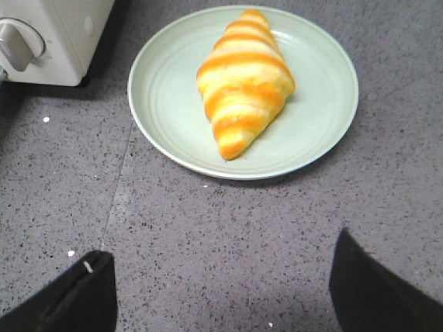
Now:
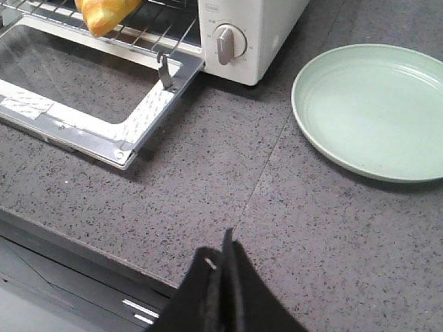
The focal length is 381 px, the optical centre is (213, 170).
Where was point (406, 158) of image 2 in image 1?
[274, 130]
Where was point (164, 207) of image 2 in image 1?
out of view
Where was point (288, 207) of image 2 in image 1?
[154, 229]
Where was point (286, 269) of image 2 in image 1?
[164, 312]
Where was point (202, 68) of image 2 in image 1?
[5, 77]
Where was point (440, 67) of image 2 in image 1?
[288, 13]
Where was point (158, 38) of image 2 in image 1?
out of view
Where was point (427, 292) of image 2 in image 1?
[323, 286]
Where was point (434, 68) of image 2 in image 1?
[283, 16]
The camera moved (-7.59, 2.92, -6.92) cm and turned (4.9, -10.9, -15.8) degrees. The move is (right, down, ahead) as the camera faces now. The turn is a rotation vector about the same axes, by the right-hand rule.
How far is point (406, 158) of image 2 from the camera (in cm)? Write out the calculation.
In image 1: (274, 130)
Lens distortion: small
Corrected for the turn = (274, 130) rotated by (-4.9, 10.9, 15.8) degrees = (355, 190)
Disparity in x = 355 − 406 = -51 px
Pixels from centre = 355 − 213 = 142 px
Depth = (focal length × move right − pixels from centre × move ahead) ÷ disparity = (381 × (-7.59) − 142 × (-6.92)) ÷ (-51) = (-2891.79 − (-982.64)) ÷ (-51) = -1909.15 ÷ (-51) = 37.4 cm
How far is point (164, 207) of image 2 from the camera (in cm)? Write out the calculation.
In image 1: out of view, so can't triangulate
Estimated depth ≈ 36.6 cm
